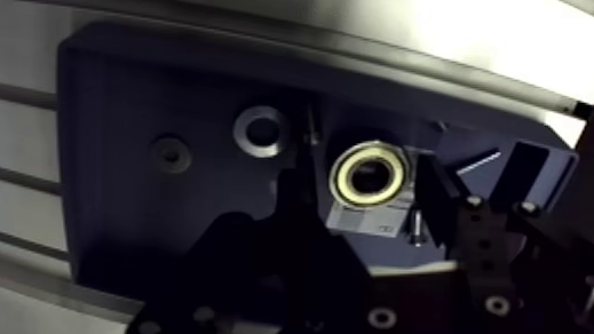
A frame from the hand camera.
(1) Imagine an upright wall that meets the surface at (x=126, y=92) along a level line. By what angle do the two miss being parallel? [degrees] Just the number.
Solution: 88
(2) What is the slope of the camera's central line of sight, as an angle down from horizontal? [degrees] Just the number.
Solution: 57
